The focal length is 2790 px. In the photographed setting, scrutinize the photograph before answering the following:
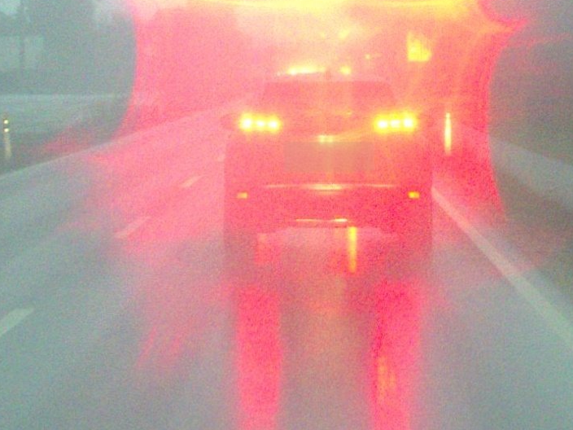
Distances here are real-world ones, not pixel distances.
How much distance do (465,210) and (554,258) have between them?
2.22 metres

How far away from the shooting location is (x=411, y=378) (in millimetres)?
22237

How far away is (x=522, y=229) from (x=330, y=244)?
1531 mm

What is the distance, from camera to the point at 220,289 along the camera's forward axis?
72.9ft

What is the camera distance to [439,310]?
22.4m

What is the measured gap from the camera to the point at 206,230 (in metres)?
22.2

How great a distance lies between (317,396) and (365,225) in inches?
55.1

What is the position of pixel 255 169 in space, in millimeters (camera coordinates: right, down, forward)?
(-243, -359, 22225)

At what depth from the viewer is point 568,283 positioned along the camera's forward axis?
20941mm

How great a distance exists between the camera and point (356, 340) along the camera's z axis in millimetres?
22195

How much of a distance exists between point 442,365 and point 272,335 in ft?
4.54

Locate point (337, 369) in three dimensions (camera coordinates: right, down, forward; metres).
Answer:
(0.40, 1.21, 22.17)

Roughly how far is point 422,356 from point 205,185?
220 cm

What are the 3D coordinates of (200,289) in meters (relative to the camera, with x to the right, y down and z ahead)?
(-0.68, 0.59, 22.16)

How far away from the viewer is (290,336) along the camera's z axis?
73.1 feet

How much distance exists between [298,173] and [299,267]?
742mm

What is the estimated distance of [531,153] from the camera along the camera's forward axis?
72.9 ft

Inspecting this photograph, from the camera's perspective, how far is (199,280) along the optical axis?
22.2 metres
